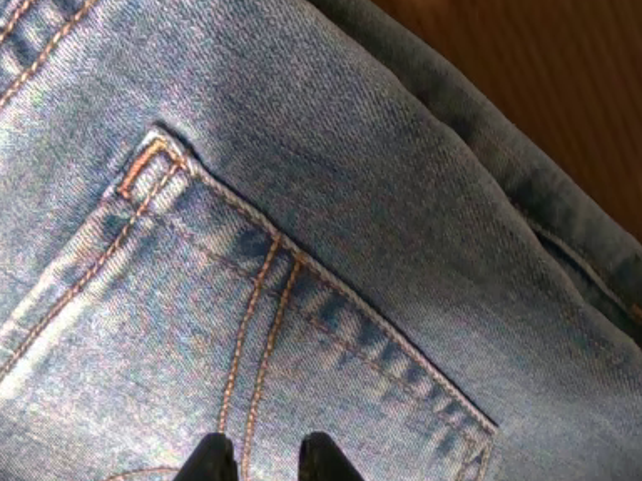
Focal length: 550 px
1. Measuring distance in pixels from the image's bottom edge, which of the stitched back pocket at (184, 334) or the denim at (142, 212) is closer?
the stitched back pocket
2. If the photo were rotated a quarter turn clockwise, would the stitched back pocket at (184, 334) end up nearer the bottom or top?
top
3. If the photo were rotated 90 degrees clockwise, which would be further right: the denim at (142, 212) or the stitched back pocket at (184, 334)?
the denim
